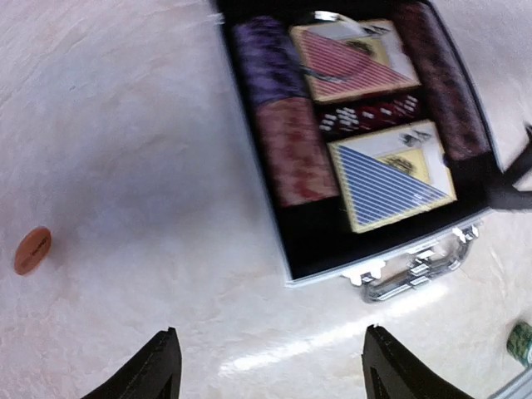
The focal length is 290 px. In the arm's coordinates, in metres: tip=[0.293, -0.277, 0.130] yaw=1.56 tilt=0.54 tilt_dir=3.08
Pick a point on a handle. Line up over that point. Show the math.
Handle: at (424, 269)
Going straight down, the gripper lands at: (265, 281)
Gap right in the picture ≈ 0.123 m
Gap up in the picture ≈ 0.003 m
Picture right, in the arm's axes = (cos(yaw), sin(yaw)) = (cos(1.56), sin(1.56)) = (0.011, 1.000)
Picture up, in the arm's axes = (-sin(yaw), cos(yaw)) = (-1.000, 0.011)
Move = gap right * picture right + gap up * picture up = 0.123 * (0.011, 1.000) + 0.003 * (-1.000, 0.011) = (-0.002, 0.123) m
New position = tip + move = (0.293, -0.277) + (-0.002, 0.123) = (0.291, -0.154) m
Length of the move = sqrt((-0.002)^2 + 0.123^2) = 0.123 m
Lined up already (within 0.02 m)? 0.123 >= 0.02, so no
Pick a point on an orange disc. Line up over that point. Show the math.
Orange disc: at (34, 248)
Going straight down, the gripper lands at: (265, 281)
Gap right in the picture ≈ -0.196 m
Gap up in the picture ≈ 0.022 m
Picture right, in the arm's axes = (cos(yaw), sin(yaw)) = (cos(1.56), sin(1.56)) = (0.011, 1.000)
Picture up, in the arm's axes = (-sin(yaw), cos(yaw)) = (-1.000, 0.011)
Move = gap right * picture right + gap up * picture up = -0.196 * (0.011, 1.000) + 0.022 * (-1.000, 0.011) = (-0.024, -0.196) m
New position = tip + move = (0.293, -0.277) + (-0.024, -0.196) = (0.269, -0.473) m
Length of the move = sqrt((-0.024)^2 + (-0.196)^2) = 0.197 m
Lined up already (within 0.02 m)? 0.197 >= 0.02, so no
